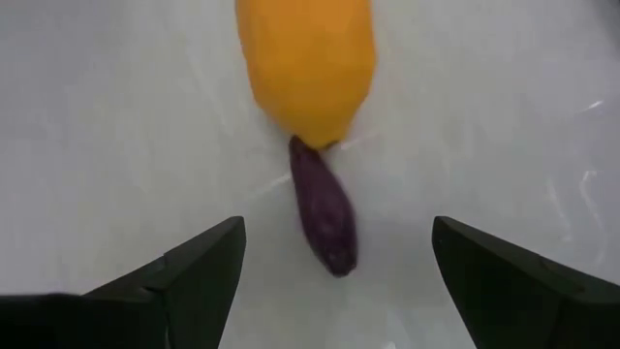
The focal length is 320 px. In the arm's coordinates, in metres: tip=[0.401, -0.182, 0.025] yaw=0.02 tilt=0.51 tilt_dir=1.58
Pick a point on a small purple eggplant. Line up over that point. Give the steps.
Small purple eggplant: at (325, 207)
Going straight down, the gripper lands at: (338, 229)
Offset right in the image ≈ -0.006 m
Offset up in the image ≈ 0.008 m
Image right, in the arm's axes = (cos(yaw), sin(yaw)) = (cos(0.02), sin(0.02)) = (1.000, 0.020)
Image up, in the arm's axes = (-sin(yaw), cos(yaw)) = (-0.020, 1.000)
Move = offset right × image right + offset up × image up = -0.006 × (1.000, 0.020) + 0.008 × (-0.020, 1.000) = (-0.006, 0.008) m
New position = tip + move = (0.401, -0.182) + (-0.006, 0.008) = (0.395, -0.174) m
Distance to move = √((-0.006)² + 0.008²) = 0.010 m
Lined up already (within 0.02 m)? 0.010 < 0.02, so yes
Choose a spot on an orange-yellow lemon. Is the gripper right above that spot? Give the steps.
Orange-yellow lemon: at (308, 68)
Going straight down, the gripper lands at: (338, 229)
Offset right in the image ≈ -0.012 m
Offset up in the image ≈ 0.050 m
Image right, in the arm's axes = (cos(yaw), sin(yaw)) = (cos(0.02), sin(0.02)) = (1.000, 0.020)
Image up, in the arm's axes = (-sin(yaw), cos(yaw)) = (-0.020, 1.000)
Move = offset right × image right + offset up × image up = -0.012 × (1.000, 0.020) + 0.050 × (-0.020, 1.000) = (-0.013, 0.050) m
New position = tip + move = (0.401, -0.182) + (-0.013, 0.050) = (0.388, -0.132) m
Distance to move = √((-0.013)² + 0.050²) = 0.052 m
Lined up (within 0.02 m)? 0.052 ≥ 0.02, so no
